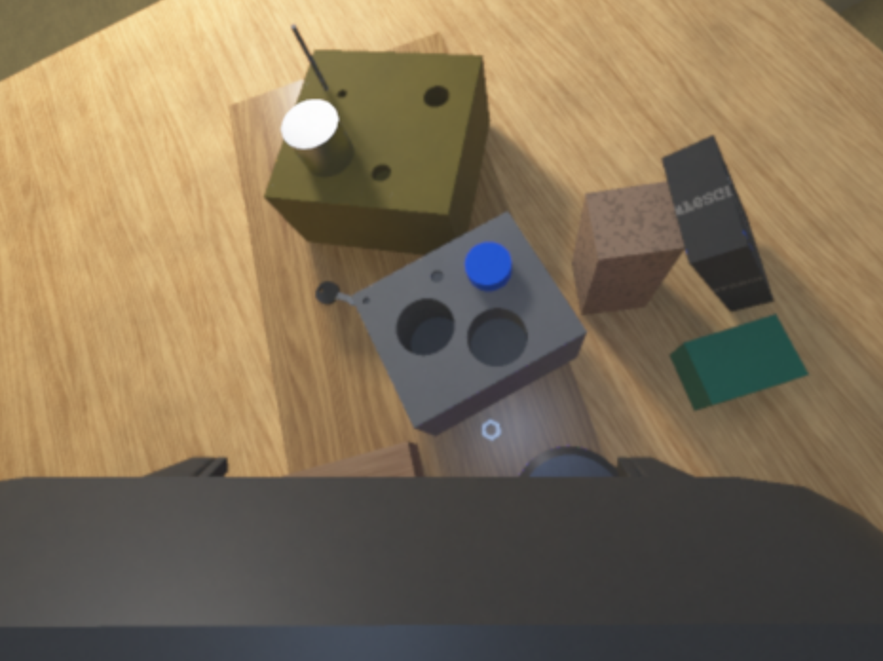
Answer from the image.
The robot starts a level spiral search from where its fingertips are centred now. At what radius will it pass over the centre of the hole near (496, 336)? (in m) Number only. 0.080
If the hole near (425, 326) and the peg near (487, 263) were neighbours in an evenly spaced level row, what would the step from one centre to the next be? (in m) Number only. 0.056
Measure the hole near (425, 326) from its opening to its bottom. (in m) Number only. 0.041
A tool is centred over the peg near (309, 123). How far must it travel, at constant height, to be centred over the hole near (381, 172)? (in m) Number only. 0.046
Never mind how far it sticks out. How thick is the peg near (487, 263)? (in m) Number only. 0.030
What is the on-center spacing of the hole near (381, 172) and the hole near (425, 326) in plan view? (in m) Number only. 0.123
